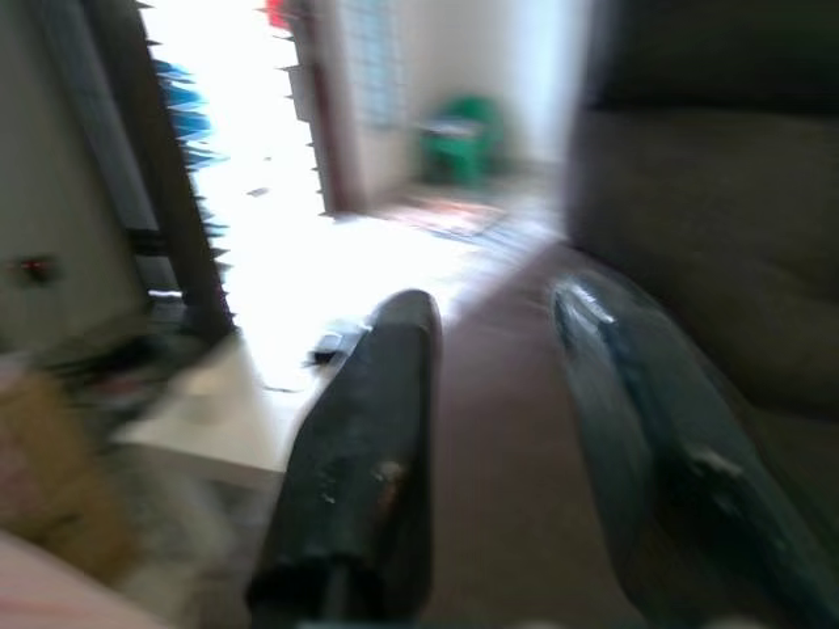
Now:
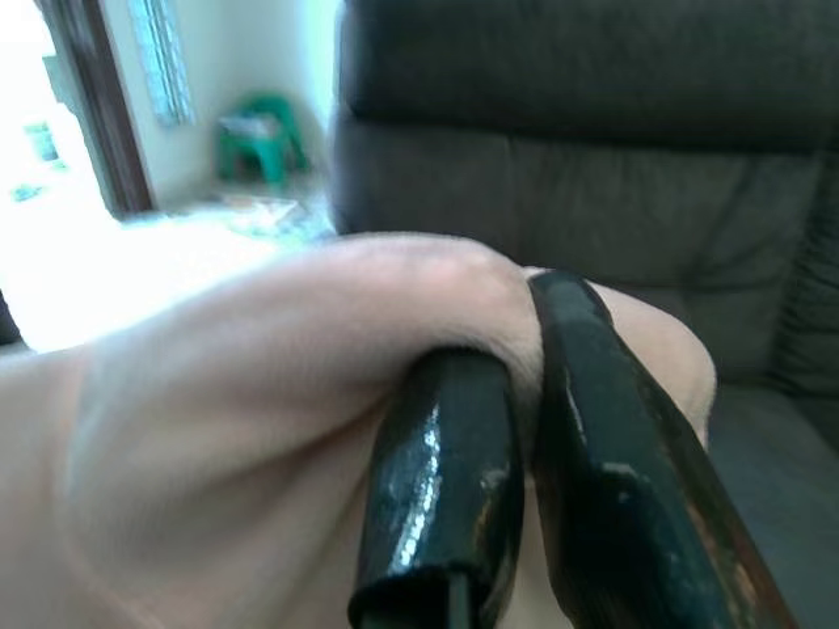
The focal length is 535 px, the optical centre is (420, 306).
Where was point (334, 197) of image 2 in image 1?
[567, 198]
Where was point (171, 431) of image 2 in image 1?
out of view
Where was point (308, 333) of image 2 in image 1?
out of view
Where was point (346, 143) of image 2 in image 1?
[585, 133]
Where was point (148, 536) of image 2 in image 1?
out of view
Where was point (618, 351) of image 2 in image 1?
on the gripper
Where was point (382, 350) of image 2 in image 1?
moved
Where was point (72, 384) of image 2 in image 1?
out of view
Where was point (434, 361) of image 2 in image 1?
moved
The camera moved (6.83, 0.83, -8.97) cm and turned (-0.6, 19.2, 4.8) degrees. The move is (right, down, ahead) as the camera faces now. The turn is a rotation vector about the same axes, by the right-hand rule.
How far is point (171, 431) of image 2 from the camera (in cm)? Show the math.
Same point in image 1: out of view, so can't triangulate
Depth ≈ 7.7 cm
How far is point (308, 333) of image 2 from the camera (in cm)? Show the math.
Same point in image 1: out of view, so can't triangulate
Depth ≈ 7.1 cm
